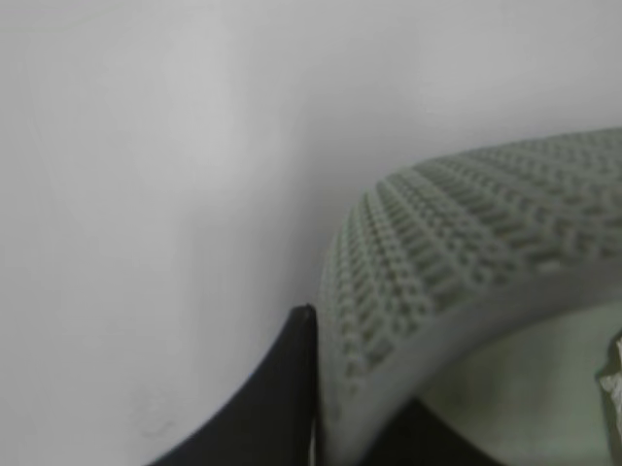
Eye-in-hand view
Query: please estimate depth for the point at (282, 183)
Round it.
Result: 9 in.
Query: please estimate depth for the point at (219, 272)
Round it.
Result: 9 in.
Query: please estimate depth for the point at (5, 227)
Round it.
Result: 9 in.
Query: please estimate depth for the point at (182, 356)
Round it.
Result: 10 in.
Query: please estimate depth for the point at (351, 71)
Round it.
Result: 8 in.
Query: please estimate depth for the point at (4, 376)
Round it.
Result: 10 in.
